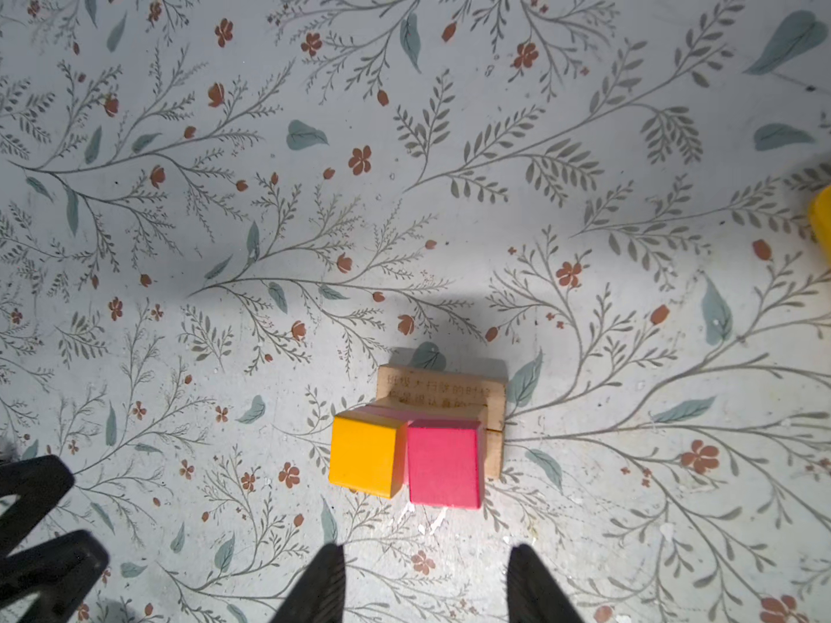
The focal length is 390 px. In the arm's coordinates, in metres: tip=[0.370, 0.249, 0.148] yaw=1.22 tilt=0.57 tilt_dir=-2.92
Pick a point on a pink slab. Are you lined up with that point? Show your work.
Pink slab: at (444, 443)
Going straight down, the gripper lands at: (475, 479)
Offset right in the picture ≈ -0.012 m
Offset up in the picture ≈ 0.014 m
Picture right, in the arm's axes = (cos(yaw), sin(yaw)) = (cos(1.22), sin(1.22)) = (0.344, 0.939)
Picture up, in the arm's axes = (-sin(yaw), cos(yaw)) = (-0.939, 0.344)
Move = offset right × picture right + offset up × picture up = -0.012 × (0.344, 0.939) + 0.014 × (-0.939, 0.344) = (-0.017, -0.006) m
Goal = tip + move = (0.370, 0.249) + (-0.017, -0.006) = (0.353, 0.243) m
Distance to move = √((-0.017)² + (-0.006)²) = 0.018 m
Lined up (within 0.02 m)? 0.018 < 0.02, so yes
